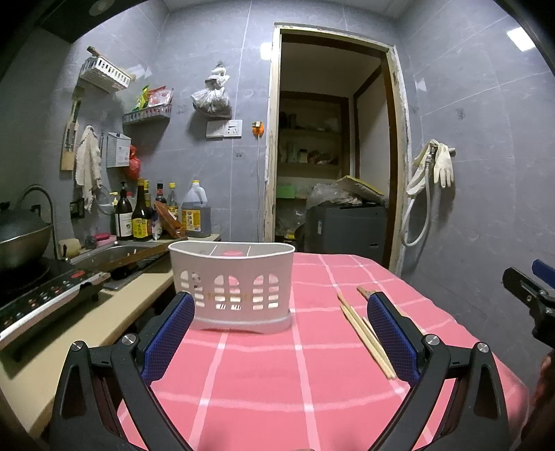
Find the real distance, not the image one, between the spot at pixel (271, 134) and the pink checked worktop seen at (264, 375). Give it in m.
about 0.947 m
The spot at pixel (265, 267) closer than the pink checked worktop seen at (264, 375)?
no
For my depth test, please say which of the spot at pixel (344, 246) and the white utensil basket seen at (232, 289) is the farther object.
the spot at pixel (344, 246)
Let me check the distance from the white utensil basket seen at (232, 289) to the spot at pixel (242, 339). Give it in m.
about 0.078 m
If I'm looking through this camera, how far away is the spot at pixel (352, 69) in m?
about 1.514 m
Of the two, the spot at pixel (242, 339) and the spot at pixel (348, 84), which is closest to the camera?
the spot at pixel (242, 339)
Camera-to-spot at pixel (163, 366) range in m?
about 0.068 m
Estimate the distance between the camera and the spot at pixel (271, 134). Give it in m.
about 0.917 m
